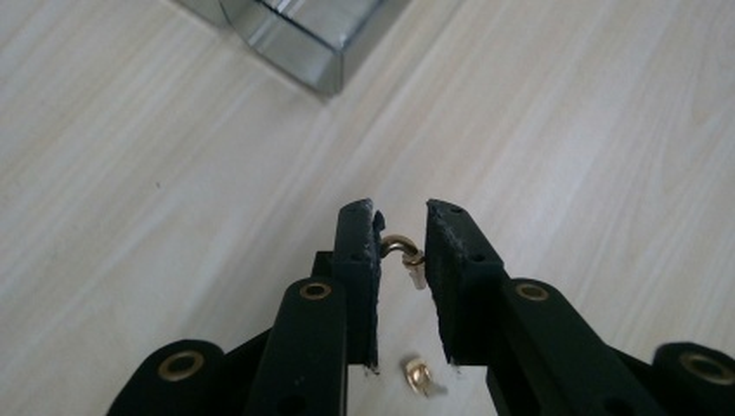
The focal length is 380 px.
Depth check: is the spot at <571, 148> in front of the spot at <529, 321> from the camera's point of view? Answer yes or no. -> No
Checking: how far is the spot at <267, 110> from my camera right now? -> Around 17.5 cm
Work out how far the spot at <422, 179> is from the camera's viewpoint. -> Around 17.5 cm
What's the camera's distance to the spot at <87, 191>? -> Around 16.3 cm
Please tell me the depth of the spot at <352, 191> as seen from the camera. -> Around 17.2 cm
